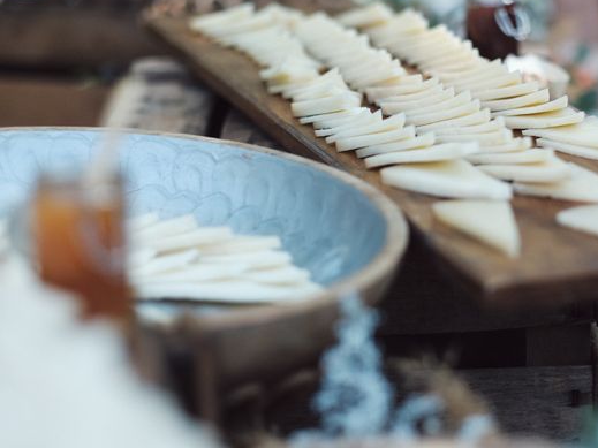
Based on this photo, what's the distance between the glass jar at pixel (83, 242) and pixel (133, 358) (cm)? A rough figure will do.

approx. 7 cm

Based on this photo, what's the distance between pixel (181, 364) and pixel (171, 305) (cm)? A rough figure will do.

approx. 17 cm

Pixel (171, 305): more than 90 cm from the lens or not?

yep

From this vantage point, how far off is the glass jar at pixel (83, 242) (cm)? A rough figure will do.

approx. 97 cm

